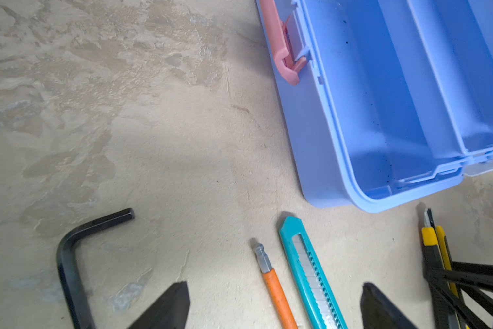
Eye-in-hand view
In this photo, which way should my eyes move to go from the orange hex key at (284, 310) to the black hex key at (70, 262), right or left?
Left
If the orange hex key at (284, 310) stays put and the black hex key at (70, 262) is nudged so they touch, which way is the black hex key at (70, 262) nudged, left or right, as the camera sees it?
Right
